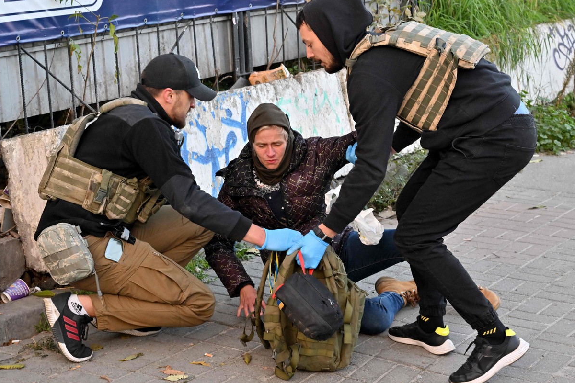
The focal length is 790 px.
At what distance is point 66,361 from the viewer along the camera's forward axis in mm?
3763

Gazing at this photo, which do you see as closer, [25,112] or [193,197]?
[193,197]

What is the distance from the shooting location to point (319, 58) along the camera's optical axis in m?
3.36

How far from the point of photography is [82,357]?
3.72 m

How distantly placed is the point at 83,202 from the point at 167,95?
65 centimetres

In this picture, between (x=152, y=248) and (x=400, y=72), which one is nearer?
(x=400, y=72)

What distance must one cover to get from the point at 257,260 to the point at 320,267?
5.41ft

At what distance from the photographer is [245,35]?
244 inches

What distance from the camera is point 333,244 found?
167 inches

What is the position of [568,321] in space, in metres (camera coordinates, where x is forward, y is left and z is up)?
(4.09, -1.42, -0.66)

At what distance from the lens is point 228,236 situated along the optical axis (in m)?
3.57

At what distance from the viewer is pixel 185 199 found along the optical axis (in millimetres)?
3531

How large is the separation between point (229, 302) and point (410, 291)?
1.00 m

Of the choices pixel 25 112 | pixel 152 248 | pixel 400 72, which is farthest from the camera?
pixel 25 112

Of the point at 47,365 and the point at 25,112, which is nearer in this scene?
the point at 47,365

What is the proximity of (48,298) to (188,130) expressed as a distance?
186 cm

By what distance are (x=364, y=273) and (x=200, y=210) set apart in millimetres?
1095

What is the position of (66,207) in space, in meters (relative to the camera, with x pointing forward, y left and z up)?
(3.72, 1.04, -0.08)

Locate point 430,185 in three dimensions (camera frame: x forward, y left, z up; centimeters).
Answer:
(344, -62, 3)

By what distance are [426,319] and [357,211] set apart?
0.74 meters

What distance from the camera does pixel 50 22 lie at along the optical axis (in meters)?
4.71

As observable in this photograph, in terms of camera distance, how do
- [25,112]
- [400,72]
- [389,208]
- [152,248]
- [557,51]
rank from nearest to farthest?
1. [400,72]
2. [152,248]
3. [25,112]
4. [389,208]
5. [557,51]

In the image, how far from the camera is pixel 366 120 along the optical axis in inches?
125
